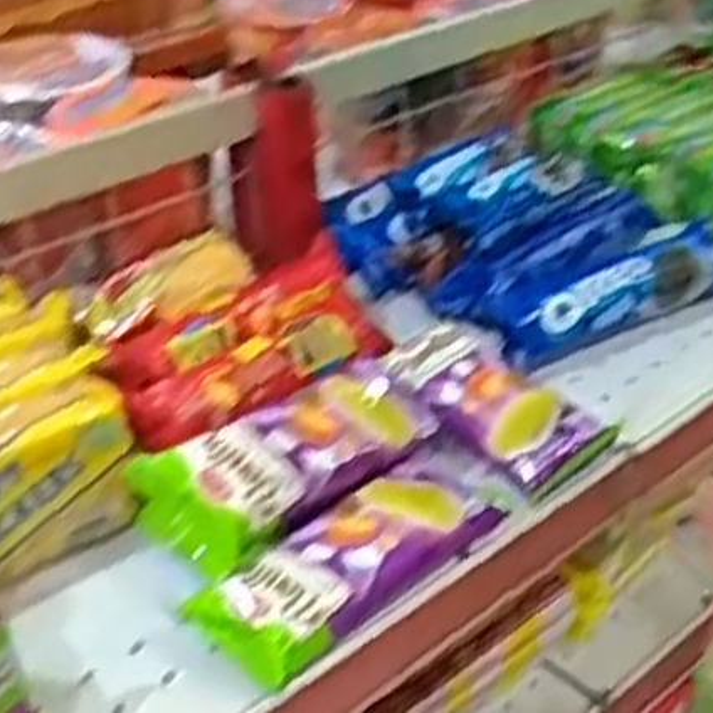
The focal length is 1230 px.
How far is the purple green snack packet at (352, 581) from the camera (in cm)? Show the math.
Edges: (222, 652), (483, 462)
Physical span ≈ 15.2 cm
Apparent span = √((483 − 222)² + (652 − 462)²) = 323 px
Distance from the camera = focal length × physical span ÷ apparent span = 1230 × 15.2 ÷ 323 = 57.9 cm
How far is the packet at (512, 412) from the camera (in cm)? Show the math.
Edges: (418, 336), (582, 470)
Physical span ≈ 11.5 cm
Apparent span = √((582 − 418)² + (470 − 336)²) = 212 px
Distance from the camera = focal length × physical span ÷ apparent span = 1230 × 11.5 ÷ 212 = 66.7 cm
